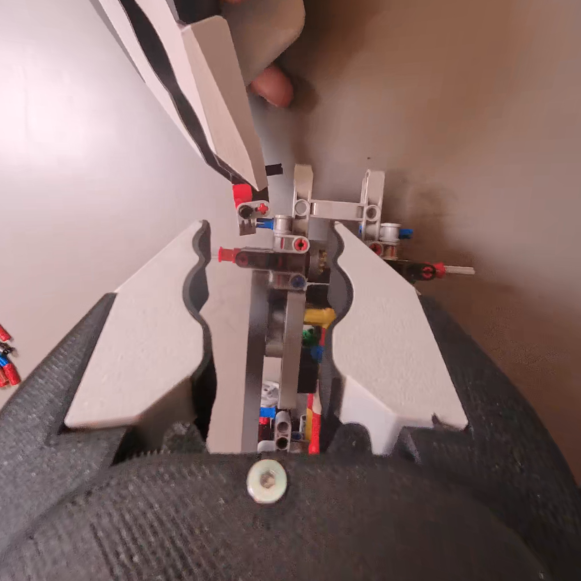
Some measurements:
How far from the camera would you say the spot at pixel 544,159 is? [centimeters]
16.2 centimeters.
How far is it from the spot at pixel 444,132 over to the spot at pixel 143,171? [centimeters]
16.6 centimeters.
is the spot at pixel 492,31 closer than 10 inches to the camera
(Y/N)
Y.
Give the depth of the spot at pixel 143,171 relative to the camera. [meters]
0.185 meters.
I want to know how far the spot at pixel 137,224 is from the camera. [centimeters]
19.4 centimeters.
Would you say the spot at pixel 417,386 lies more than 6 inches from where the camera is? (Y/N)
N.
